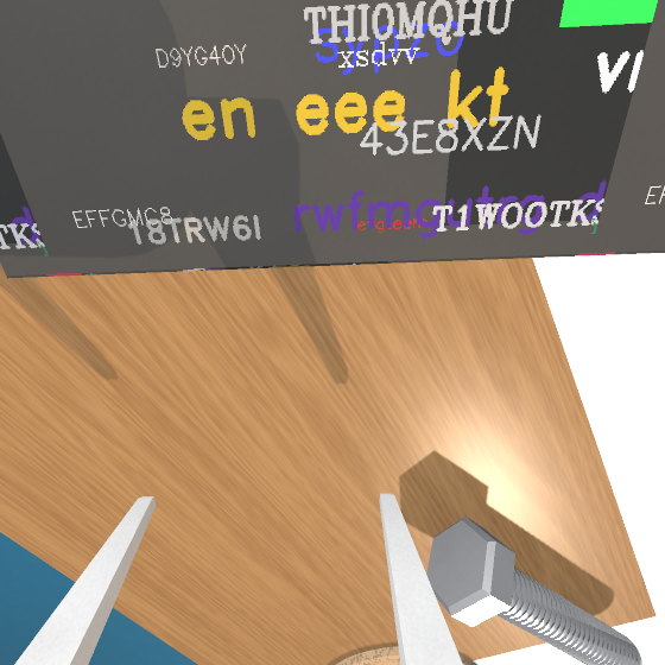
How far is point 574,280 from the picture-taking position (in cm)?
12.1

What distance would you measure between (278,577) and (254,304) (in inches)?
5.53

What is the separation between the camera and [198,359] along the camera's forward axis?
13.4cm

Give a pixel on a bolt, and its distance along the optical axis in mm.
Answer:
[486,590], 145 mm

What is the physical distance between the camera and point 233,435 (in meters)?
0.150

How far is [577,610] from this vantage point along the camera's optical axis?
0.180 metres

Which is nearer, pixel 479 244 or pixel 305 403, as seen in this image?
pixel 479 244

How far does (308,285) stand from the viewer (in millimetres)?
121

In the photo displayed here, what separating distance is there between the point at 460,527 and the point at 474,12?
16.7 centimetres

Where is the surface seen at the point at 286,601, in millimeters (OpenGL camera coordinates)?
(-22, -131, -203)

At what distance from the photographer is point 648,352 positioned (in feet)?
0.434

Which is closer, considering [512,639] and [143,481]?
[143,481]

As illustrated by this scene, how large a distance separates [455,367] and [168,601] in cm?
18.4

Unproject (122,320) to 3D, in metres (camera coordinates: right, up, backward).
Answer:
(-0.064, 0.004, -0.127)

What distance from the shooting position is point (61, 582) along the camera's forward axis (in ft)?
5.324

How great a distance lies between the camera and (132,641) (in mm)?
1844

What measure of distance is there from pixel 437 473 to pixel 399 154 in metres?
0.123

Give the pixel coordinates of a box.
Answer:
(327, 132)

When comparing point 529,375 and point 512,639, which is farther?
point 512,639
